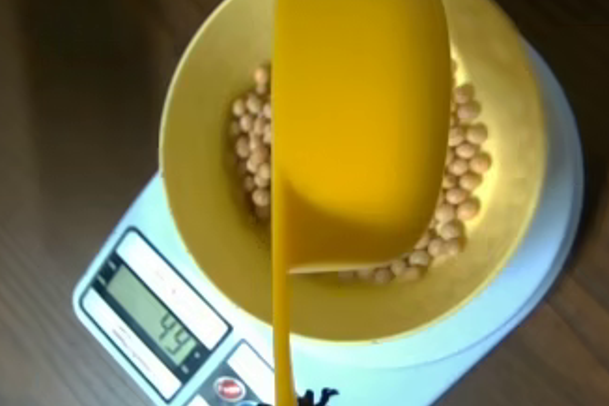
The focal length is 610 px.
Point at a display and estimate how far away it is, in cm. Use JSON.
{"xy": [131, 292], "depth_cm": 28.4}
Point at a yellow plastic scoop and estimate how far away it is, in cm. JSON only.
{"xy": [363, 79], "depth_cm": 10.2}
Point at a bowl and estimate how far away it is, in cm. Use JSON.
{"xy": [346, 311], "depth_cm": 20.5}
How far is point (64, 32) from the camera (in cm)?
30.4
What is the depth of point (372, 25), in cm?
10.3
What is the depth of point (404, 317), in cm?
18.9
